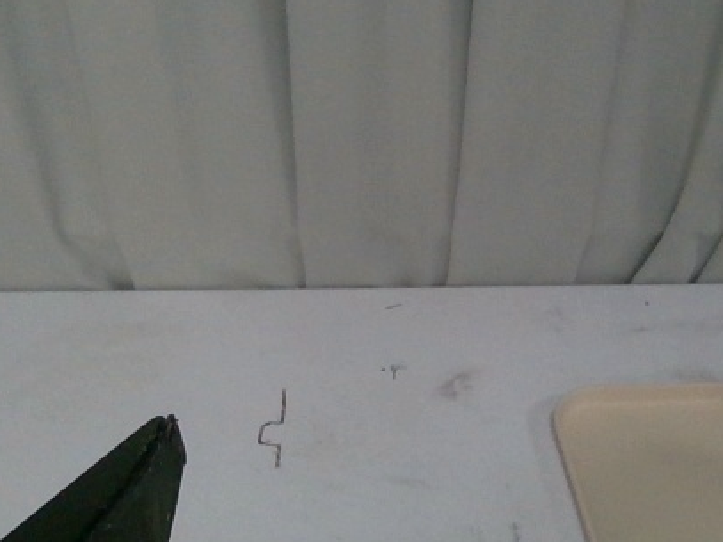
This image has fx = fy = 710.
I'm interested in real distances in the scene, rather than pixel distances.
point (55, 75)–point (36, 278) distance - 187 mm
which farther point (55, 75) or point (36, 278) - point (36, 278)
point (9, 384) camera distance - 511 mm
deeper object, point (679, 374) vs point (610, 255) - point (610, 255)
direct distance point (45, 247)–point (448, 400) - 345 mm
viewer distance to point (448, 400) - 487 mm
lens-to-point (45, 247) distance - 580 mm
